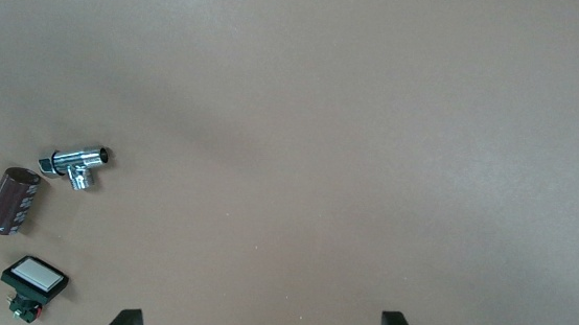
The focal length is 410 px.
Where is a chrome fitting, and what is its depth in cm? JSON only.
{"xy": [76, 163], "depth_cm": 37.0}
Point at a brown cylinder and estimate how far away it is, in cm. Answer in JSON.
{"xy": [18, 186], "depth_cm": 37.2}
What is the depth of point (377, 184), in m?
0.371
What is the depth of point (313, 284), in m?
0.395
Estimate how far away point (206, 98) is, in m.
0.367
